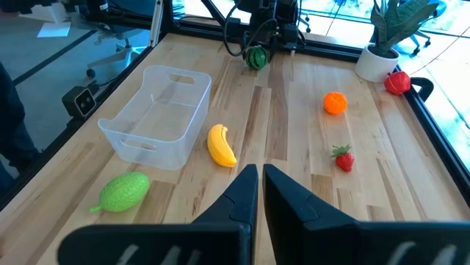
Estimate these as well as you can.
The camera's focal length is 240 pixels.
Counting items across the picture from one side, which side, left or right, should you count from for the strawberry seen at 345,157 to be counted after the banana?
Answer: left
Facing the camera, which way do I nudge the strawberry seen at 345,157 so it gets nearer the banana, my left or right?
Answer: right
